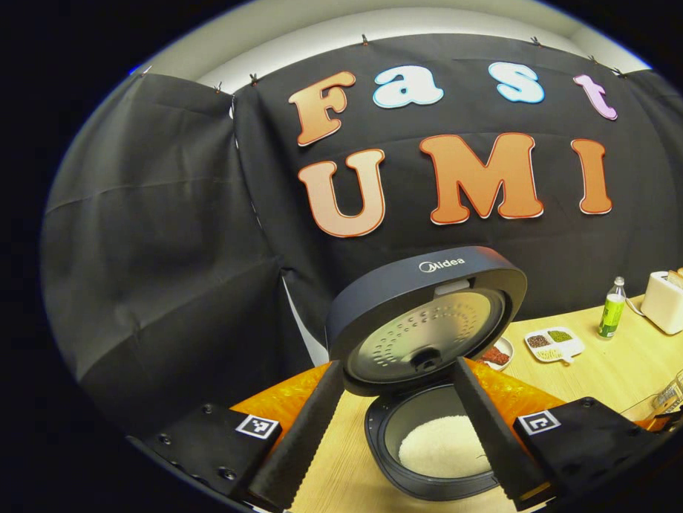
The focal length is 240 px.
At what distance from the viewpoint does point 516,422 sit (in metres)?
0.050

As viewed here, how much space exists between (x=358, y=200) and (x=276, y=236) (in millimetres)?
413

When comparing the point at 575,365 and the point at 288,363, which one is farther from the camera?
the point at 288,363

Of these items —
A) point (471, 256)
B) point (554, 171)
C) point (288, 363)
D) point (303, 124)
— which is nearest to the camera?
point (471, 256)

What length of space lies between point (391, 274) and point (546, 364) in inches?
21.71

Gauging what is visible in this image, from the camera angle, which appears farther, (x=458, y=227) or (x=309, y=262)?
(x=309, y=262)

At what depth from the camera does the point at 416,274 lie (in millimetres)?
171

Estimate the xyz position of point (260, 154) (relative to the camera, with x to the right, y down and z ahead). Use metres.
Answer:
(-0.368, -0.489, 0.899)

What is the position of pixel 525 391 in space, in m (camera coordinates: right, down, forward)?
(0.085, 0.076, 0.071)

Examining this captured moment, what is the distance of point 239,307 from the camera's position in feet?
2.477

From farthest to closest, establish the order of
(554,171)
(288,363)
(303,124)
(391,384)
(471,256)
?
(288,363) → (303,124) → (554,171) → (391,384) → (471,256)

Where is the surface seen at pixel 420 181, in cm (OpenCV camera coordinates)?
(22.4, -25.6, 63.9)

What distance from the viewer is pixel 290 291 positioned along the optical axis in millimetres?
1055

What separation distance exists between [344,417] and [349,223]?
66.2 centimetres

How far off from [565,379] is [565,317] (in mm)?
330

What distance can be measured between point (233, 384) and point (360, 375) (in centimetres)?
62.9

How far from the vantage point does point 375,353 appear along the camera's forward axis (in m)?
0.248

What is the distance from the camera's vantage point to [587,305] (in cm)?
44.7

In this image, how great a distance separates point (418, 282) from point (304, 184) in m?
0.794

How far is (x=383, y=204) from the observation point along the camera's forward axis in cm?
72.1

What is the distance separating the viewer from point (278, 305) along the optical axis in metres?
0.976

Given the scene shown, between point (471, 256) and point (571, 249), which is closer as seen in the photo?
point (471, 256)

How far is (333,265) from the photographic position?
90.6 cm
